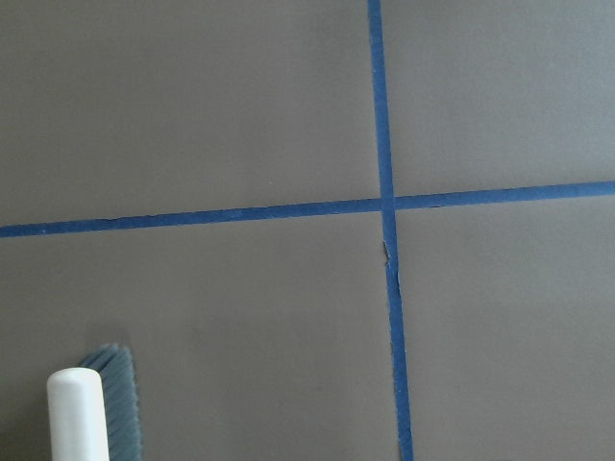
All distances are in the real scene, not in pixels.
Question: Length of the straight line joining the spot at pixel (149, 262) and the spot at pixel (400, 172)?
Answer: 8.4 in.

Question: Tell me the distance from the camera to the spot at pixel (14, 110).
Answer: 15.1 in.

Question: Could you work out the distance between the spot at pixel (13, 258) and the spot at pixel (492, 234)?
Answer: 15.4 in.

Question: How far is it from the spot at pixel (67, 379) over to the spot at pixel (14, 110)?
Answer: 9.4 in.

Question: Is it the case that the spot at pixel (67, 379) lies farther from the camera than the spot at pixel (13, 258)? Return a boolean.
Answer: False

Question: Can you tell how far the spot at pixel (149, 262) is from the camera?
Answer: 14.2 in.

